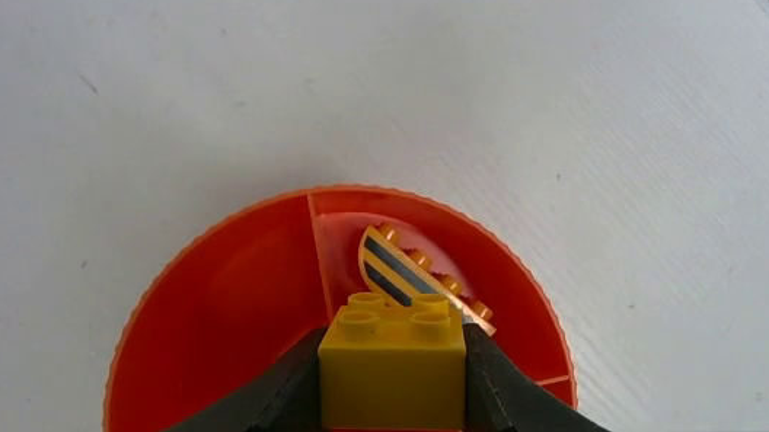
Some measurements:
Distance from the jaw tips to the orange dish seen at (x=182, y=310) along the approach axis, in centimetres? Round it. 3 centimetres ahead.
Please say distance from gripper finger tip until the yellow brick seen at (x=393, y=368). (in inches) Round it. About 1 inch from the yellow brick seen at (x=393, y=368).
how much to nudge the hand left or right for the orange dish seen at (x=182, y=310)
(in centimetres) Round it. Roughly 7 centimetres left.
